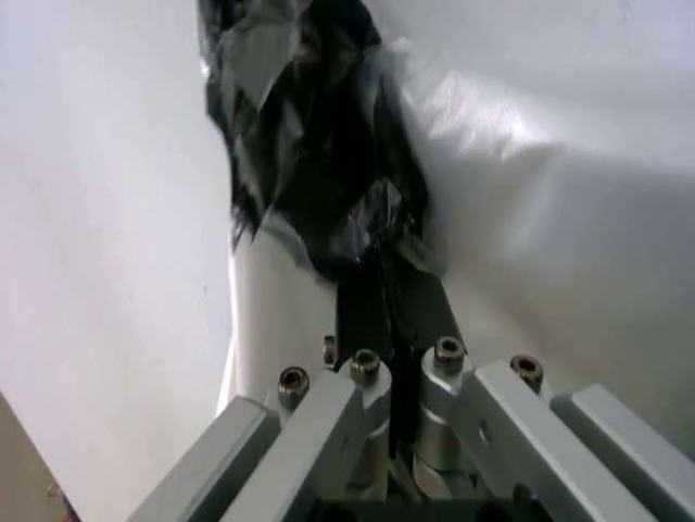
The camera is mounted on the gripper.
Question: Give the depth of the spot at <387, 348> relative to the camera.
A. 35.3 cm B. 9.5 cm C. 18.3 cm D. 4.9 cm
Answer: B. 9.5 cm

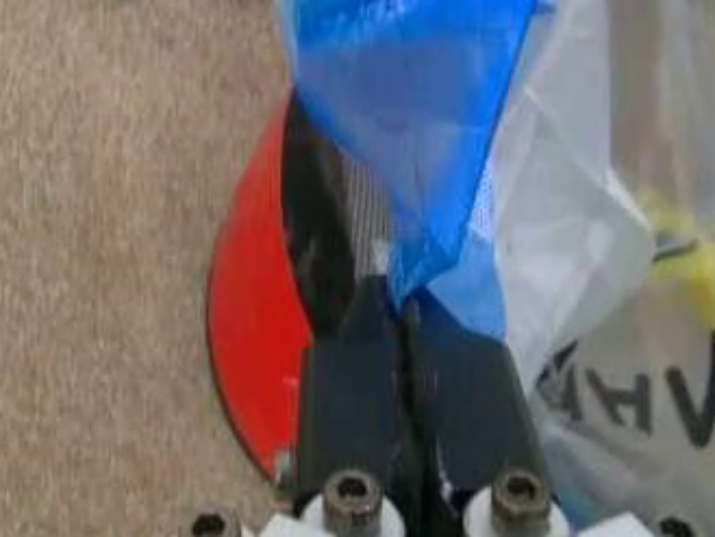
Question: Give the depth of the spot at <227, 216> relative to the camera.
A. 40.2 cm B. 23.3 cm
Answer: A. 40.2 cm

